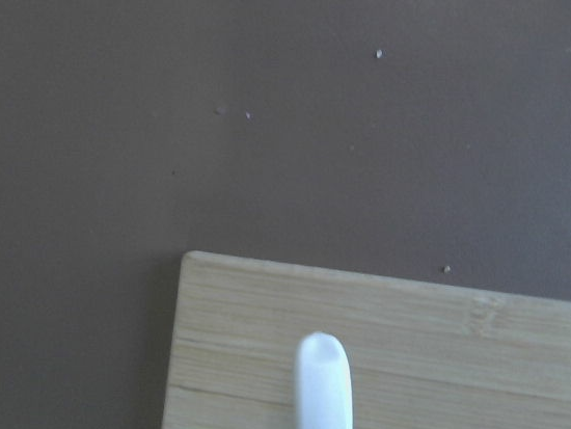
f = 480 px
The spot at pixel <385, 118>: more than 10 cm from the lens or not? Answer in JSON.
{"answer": true}
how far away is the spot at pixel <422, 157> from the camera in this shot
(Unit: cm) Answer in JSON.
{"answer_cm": 23.9}
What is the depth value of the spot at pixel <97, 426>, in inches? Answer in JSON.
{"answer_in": 10.1}
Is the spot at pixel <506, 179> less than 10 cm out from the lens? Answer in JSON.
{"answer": false}
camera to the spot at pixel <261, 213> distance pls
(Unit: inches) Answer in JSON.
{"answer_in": 9.7}
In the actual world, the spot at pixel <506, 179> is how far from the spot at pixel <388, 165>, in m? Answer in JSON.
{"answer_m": 0.056}
